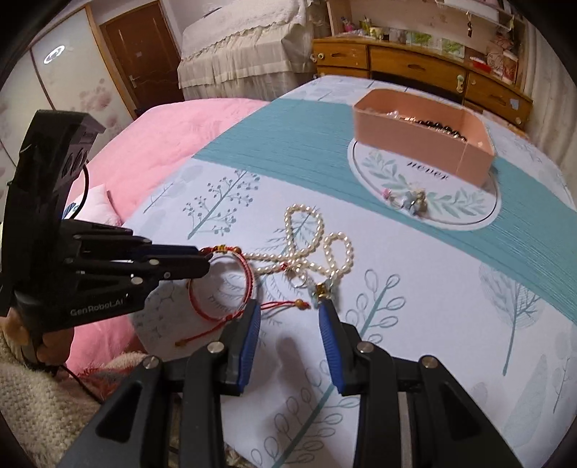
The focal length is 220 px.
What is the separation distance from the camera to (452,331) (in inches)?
4.68

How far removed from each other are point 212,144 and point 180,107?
104.1cm

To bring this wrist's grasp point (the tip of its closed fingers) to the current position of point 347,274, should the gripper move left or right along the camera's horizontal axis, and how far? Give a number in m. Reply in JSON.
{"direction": "right", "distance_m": 0.042}

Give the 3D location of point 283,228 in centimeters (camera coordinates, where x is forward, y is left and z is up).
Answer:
(19.5, 0.6, 1.8)

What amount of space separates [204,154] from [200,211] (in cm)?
13.5

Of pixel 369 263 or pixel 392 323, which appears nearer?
pixel 392 323

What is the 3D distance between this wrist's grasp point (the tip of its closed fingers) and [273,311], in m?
0.031

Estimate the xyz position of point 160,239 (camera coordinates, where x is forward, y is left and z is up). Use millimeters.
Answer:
(221, 147, 9)

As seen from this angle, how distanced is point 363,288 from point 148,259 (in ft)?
0.506

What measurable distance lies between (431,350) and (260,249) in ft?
0.516

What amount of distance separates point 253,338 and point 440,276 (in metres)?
0.144

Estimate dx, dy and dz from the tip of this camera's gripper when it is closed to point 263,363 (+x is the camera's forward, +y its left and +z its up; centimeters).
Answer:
(0.7, 1.9, -4.2)

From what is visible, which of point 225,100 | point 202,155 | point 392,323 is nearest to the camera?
point 392,323

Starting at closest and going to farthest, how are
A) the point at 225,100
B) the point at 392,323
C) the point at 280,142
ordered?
1. the point at 392,323
2. the point at 280,142
3. the point at 225,100

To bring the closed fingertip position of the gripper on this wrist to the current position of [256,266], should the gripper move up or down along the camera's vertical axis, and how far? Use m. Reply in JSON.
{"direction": "up", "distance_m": 0.021}

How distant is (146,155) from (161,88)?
2.587m

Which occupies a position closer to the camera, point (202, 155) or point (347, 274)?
point (347, 274)

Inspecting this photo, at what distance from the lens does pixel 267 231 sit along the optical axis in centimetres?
19.7

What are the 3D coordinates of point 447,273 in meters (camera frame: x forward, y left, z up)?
(0.142, -0.126, -0.020)

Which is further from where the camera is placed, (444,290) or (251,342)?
(444,290)

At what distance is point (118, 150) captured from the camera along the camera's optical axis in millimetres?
917

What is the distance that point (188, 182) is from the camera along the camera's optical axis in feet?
0.889

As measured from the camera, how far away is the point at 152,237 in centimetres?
22.6

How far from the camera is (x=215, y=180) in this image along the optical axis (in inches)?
10.15

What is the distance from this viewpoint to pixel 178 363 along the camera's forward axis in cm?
7.1

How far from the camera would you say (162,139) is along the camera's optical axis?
2.435 feet

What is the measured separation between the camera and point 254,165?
0.258 m
